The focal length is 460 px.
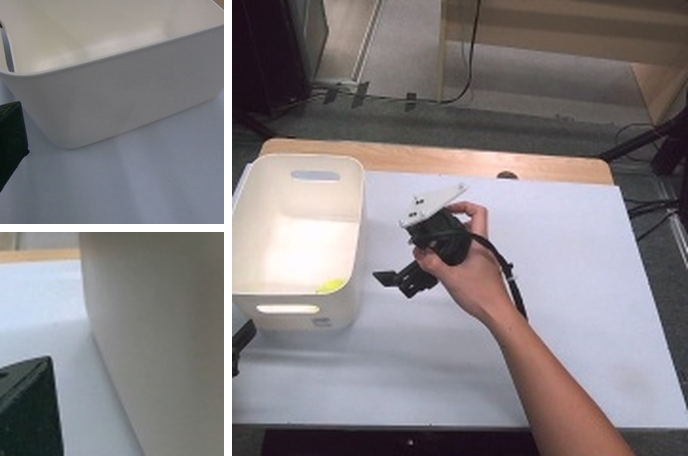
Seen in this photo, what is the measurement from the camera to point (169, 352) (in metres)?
0.14

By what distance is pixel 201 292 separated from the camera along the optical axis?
11.1cm

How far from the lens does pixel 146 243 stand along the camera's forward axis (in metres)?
0.15

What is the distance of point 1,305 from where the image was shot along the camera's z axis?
1.234 feet

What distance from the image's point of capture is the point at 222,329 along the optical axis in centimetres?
11.0

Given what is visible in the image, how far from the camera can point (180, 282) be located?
122mm

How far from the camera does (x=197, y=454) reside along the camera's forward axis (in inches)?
5.37

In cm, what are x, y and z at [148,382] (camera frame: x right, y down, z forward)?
(1.4, 1.5, 18.1)

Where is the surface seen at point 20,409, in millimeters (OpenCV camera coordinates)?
(-15, 12, 86)

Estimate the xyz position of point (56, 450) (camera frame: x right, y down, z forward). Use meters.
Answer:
(-0.011, 0.022, 0.098)

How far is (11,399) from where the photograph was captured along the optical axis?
0.277 ft

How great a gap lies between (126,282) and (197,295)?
76mm

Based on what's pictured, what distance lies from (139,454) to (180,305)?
12.3 cm

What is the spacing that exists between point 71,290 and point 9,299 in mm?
48

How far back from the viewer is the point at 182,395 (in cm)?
13.8
